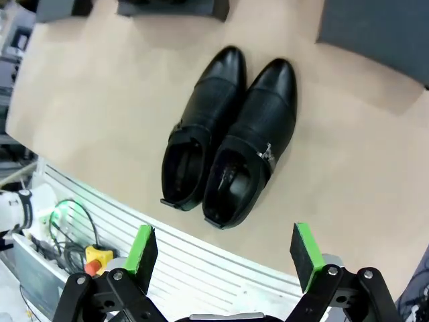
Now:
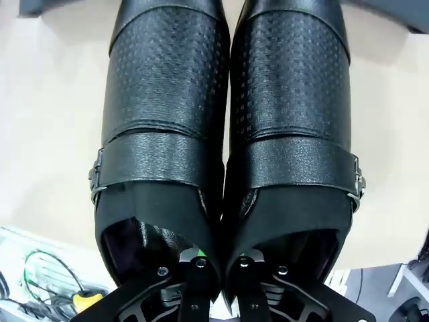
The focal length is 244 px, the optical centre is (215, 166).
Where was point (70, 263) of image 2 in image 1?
[95, 219]
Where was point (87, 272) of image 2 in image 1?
[108, 230]
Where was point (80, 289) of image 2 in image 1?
[96, 243]
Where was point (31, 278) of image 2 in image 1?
[56, 221]
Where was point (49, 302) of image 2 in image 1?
[63, 245]
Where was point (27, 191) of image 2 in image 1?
[86, 145]
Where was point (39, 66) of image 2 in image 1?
[123, 55]
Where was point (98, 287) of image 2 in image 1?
[112, 246]
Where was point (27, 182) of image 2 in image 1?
[88, 138]
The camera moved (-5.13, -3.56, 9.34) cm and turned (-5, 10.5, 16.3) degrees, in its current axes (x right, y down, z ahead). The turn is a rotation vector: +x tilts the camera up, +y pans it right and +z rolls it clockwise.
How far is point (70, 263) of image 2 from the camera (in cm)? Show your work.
Same point in image 1: (95, 219)
Lens distortion: too large to triangulate
Estimated depth ≈ 51.8 cm
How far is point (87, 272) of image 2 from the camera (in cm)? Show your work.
Same point in image 1: (108, 230)
Lens distortion: too large to triangulate
Estimated depth ≈ 51.9 cm
